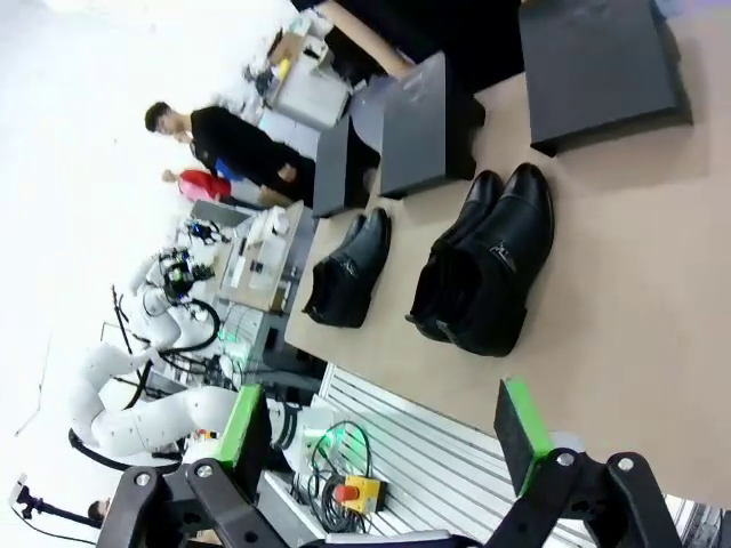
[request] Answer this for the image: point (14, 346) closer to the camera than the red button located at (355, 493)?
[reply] nope
